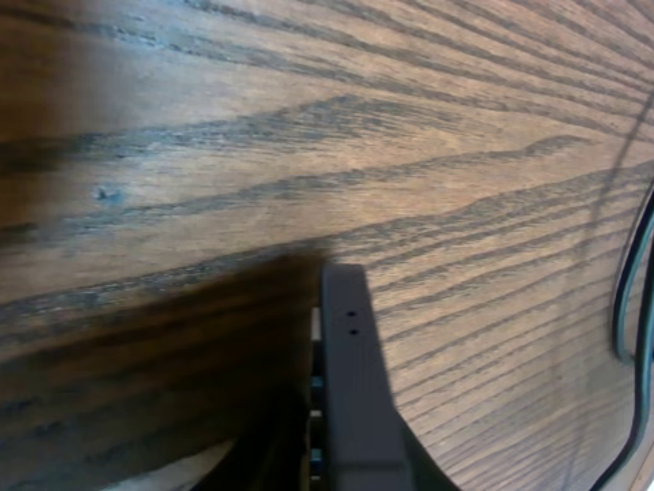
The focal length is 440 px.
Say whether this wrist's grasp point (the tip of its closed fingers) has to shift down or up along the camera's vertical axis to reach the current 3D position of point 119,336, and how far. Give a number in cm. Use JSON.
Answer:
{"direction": "up", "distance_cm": 2.0}

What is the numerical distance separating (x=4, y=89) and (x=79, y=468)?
60 millimetres

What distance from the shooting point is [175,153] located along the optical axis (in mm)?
65

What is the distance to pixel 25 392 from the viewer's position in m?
0.07

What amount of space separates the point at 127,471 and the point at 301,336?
40 mm

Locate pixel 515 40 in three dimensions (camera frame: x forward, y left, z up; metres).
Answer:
(0.097, -0.042, 0.046)

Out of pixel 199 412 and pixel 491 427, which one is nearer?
pixel 199 412

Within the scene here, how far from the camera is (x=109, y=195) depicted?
0.203 ft

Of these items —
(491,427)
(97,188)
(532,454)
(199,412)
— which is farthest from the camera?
(532,454)

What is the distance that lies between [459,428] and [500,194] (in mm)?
85

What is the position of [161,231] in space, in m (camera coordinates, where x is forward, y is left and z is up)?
(0.068, 0.025, 0.002)

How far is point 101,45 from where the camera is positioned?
0.06m

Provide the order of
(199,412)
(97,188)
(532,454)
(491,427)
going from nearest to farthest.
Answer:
(97,188) < (199,412) < (491,427) < (532,454)

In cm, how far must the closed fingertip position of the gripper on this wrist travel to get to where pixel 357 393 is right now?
4.3

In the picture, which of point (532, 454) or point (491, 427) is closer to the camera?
point (491, 427)

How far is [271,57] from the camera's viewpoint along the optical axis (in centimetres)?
6.8

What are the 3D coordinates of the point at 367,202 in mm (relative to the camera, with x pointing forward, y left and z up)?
(90, -8, 9)

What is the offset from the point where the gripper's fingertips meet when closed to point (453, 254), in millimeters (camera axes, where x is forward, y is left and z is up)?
(17, -32, 32)

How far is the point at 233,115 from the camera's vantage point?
0.07m

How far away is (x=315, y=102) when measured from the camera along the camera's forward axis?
0.07m

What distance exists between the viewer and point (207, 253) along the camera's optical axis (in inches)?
2.90

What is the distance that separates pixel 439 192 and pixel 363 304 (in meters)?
0.04

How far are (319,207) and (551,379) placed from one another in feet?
0.50

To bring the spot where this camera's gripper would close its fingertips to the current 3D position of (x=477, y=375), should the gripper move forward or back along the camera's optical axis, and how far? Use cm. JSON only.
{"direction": "forward", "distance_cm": 4.9}

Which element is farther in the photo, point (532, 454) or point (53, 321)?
point (532, 454)

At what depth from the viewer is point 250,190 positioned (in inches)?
2.92

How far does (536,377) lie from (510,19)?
135 mm
